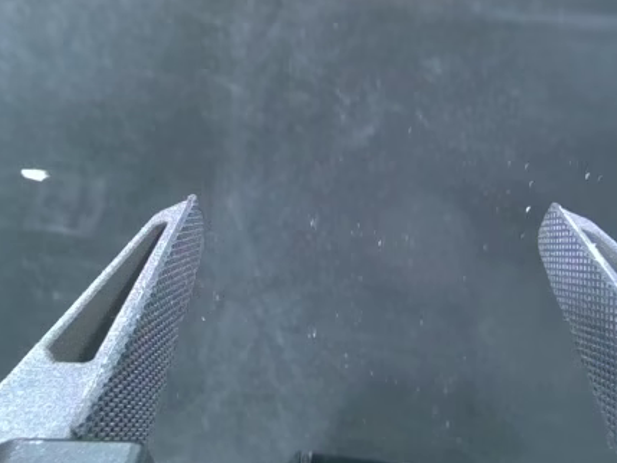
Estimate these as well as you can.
Guess how far the surface at column 281, row 183 is from the lens. [centimetres] Answer: 35.1 centimetres.
Where along the depth axis is the surface at column 455, row 387, counting from the camera in centimetres? Answer: 31.7 centimetres.
quick check: the surface at column 596, row 81 or the surface at column 30, row 420 closer to cam? Answer: The surface at column 30, row 420.
Could you work out the distance between the surface at column 281, row 183 and the surface at column 455, row 387 in centimetres? Answer: 19.2 centimetres.
Along the viewing direction, how far away is the surface at column 217, row 78 in centimetres? Answer: 36.9 centimetres.
If I drew a straight line from the surface at column 599, row 53 to the surface at column 30, row 420, how long would it be in centimetres? Answer: 43.8 centimetres.
What distance separates the surface at column 599, row 53 from the camera in centimetres? Answer: 36.4 centimetres.
Estimate, in the real 3D scene, the distance from the surface at column 406, row 396 to the surface at column 596, row 81. [centimetres] Answer: 28.8 centimetres.
